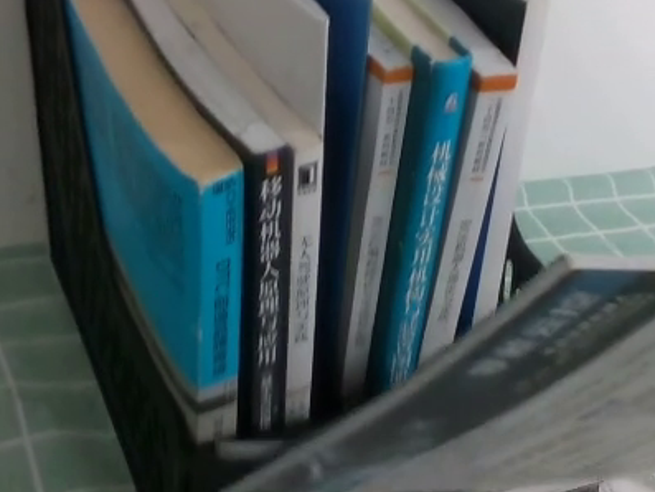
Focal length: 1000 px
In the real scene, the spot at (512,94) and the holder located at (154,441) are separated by 23.8 centimeters, point to point.
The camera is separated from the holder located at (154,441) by 49.1 centimeters.
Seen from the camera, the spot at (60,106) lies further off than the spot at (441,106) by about 14.4 centimeters.
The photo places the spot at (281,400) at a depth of 45.6 centimeters.
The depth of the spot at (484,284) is 49.9 centimeters.
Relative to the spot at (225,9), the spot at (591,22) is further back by 33.4 centimeters.
